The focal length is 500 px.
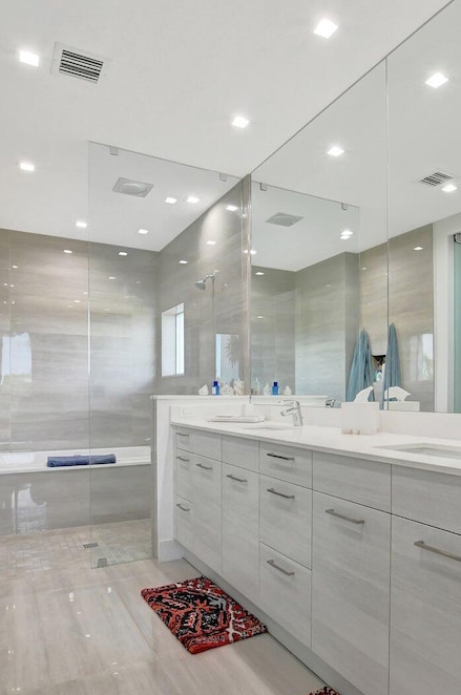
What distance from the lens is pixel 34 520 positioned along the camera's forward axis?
3823 millimetres

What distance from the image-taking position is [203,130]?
3.10 m

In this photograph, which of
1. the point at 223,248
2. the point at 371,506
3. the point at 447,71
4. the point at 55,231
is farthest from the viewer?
the point at 55,231

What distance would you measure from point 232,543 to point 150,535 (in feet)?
3.54

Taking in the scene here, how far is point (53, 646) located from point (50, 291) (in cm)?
371

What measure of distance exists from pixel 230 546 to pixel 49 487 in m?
2.07

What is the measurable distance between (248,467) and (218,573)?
2.28 ft

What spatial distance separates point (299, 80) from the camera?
8.50ft

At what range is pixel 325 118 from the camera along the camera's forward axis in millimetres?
2851

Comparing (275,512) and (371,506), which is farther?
(275,512)

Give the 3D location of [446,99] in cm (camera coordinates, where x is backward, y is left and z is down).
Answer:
(-212, -89, -101)

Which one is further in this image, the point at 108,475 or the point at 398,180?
the point at 108,475

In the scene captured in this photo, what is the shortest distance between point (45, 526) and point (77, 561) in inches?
33.1

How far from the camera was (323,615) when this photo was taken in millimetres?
1607

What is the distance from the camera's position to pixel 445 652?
1.14m

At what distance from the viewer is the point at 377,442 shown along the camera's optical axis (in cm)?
183

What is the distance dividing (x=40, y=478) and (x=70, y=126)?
8.08ft

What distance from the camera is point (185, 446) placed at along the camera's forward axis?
298 centimetres

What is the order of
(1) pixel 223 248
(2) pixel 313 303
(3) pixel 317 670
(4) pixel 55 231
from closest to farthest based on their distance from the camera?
(3) pixel 317 670, (2) pixel 313 303, (1) pixel 223 248, (4) pixel 55 231

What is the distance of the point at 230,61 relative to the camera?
248 cm

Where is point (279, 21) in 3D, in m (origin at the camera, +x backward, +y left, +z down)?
(-2.22, -0.21, -1.33)

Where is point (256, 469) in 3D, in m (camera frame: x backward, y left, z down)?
(-2.12, -0.12, 0.54)

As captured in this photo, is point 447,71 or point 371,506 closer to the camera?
point 371,506
